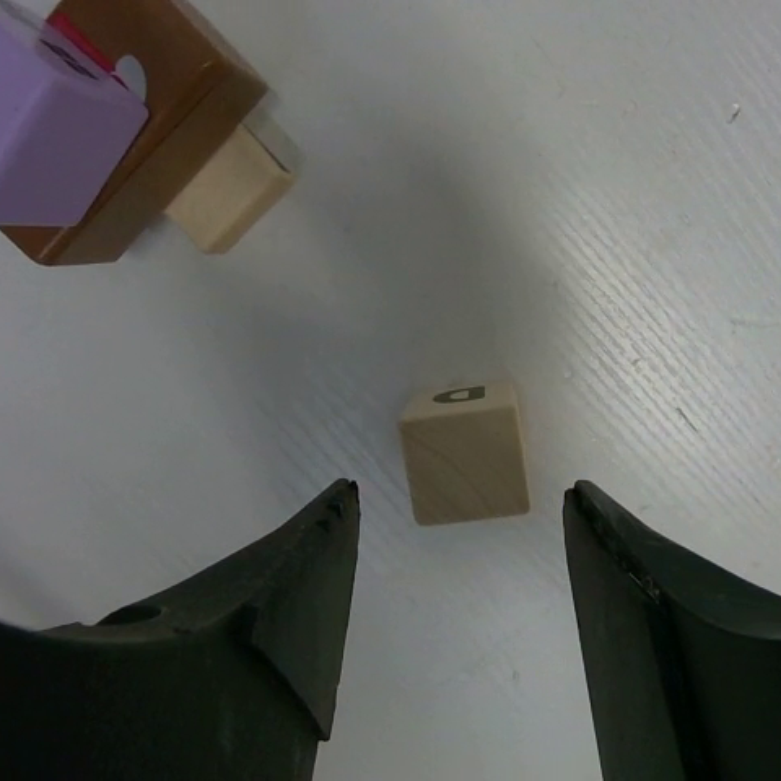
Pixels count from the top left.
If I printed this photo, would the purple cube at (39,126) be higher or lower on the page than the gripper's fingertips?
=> Higher
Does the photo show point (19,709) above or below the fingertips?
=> Below
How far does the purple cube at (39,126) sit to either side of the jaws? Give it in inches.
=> 2.7 inches left
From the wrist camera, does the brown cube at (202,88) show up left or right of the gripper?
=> Left
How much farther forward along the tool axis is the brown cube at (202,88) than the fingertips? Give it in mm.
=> 51 millimetres
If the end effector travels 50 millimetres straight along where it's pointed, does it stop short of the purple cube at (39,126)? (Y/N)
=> N
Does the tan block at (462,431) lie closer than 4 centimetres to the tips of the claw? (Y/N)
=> Y
